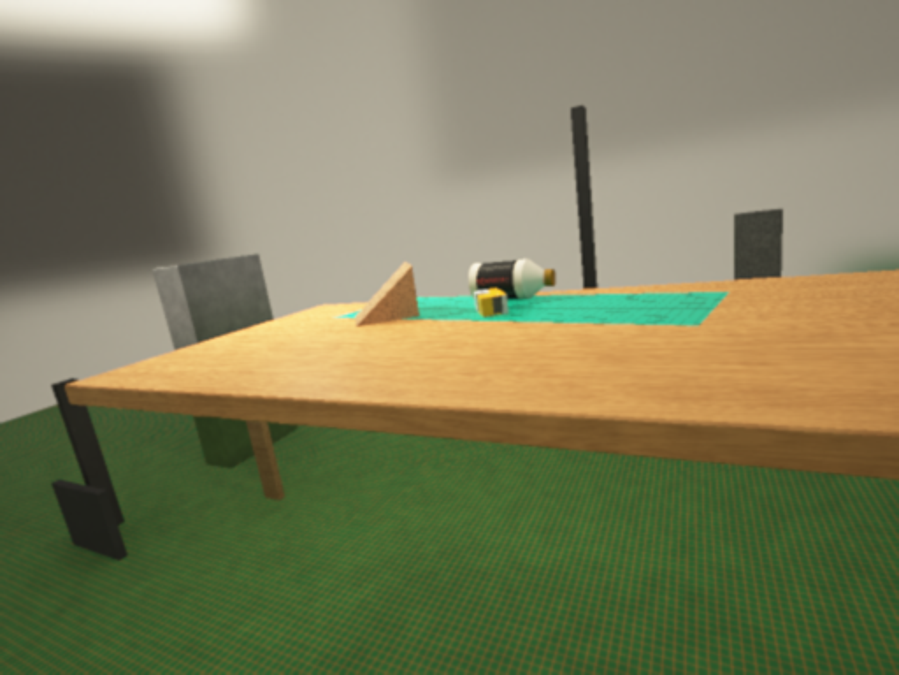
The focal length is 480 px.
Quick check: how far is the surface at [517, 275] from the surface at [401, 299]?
approximately 201 millimeters
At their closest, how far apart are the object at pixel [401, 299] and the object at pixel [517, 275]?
approximately 99 millimeters
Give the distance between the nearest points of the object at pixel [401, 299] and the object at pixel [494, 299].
approximately 97 millimeters
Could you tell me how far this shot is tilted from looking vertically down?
approximately 77 deg
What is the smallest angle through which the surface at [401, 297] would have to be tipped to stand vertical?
approximately 1 deg
